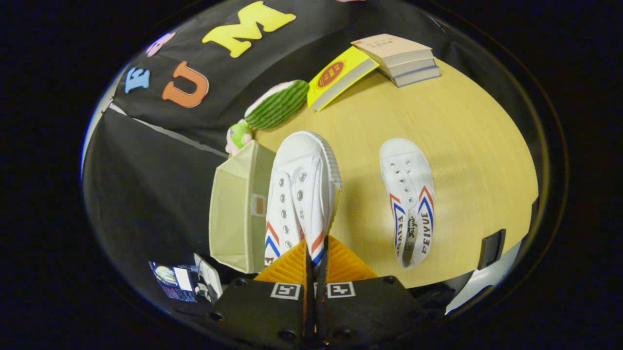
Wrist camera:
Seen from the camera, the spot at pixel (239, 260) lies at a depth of 30.6 cm.
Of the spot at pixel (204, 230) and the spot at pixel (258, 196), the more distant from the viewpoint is the spot at pixel (204, 230).
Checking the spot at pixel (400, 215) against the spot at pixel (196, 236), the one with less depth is the spot at pixel (400, 215).
